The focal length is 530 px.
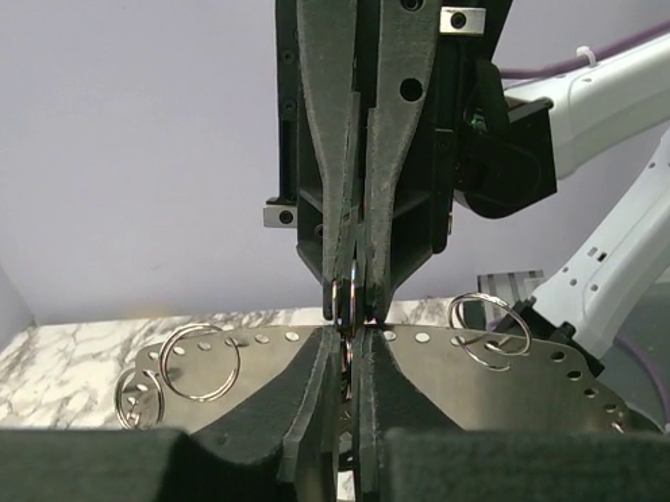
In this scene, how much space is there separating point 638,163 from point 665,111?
0.355 meters

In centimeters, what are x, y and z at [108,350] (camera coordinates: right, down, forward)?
(-33.0, 14.6, 79.0)

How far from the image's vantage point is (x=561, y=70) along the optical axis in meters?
0.336

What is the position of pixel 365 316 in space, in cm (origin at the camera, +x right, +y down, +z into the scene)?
(0.9, 1.9, 14.9)

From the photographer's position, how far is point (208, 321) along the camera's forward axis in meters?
0.815

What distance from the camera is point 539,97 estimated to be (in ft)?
1.031

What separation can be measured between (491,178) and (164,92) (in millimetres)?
532

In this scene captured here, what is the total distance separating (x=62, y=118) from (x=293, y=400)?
0.762 metres

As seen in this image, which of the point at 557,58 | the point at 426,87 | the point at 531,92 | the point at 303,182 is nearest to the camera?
the point at 426,87

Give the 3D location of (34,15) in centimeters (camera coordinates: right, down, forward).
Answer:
(-36.3, -28.5, 67.7)

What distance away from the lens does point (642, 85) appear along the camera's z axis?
1.071 ft

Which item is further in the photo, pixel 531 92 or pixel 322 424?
pixel 531 92

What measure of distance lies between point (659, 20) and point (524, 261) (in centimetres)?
33.3

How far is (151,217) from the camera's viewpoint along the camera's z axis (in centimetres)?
79.4

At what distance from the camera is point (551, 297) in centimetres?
42.4

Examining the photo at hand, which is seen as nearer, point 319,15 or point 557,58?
point 319,15

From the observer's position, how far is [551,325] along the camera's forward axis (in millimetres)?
412

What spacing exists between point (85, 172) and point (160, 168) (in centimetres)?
11.1

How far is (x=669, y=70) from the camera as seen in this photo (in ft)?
1.076

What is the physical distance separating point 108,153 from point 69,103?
0.076 meters

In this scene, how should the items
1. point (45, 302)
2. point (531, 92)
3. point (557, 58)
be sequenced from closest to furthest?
point (531, 92), point (557, 58), point (45, 302)

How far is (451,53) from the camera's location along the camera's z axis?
207mm

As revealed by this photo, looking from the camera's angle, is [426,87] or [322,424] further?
[426,87]
